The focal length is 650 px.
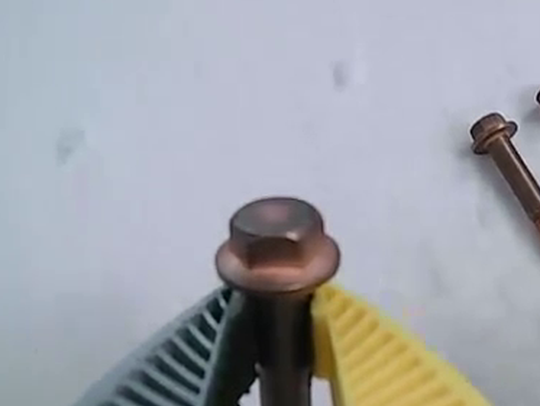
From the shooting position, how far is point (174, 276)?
0.278m

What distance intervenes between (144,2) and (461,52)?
168 mm

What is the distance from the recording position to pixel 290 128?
291 millimetres

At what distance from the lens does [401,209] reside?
262 millimetres

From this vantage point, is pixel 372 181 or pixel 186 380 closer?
pixel 186 380

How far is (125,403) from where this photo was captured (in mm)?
92

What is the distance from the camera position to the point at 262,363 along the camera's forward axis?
0.393 feet

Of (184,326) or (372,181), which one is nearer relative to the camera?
(184,326)

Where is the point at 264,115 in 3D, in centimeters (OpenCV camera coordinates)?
(-0.3, -4.0, 29.7)

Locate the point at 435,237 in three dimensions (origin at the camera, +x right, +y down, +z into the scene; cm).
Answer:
(6.5, 1.3, 25.4)

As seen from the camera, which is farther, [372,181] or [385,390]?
[372,181]

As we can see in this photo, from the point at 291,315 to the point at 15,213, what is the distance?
0.771 ft

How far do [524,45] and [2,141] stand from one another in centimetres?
25.3

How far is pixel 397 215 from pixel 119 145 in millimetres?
136

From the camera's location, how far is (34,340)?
284mm

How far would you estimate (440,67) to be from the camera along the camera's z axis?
0.282 m

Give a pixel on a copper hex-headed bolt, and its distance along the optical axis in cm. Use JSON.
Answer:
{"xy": [278, 250], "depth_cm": 10.8}

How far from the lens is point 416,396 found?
94 millimetres
